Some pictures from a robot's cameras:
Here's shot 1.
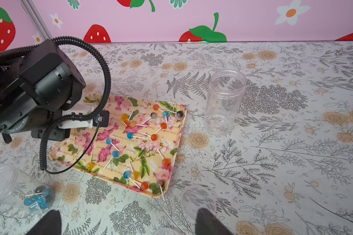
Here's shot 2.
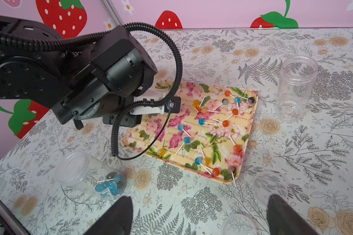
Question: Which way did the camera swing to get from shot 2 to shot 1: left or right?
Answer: Right

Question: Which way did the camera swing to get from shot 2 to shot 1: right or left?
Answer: Right

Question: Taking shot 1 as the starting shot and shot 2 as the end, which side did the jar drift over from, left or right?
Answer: Left

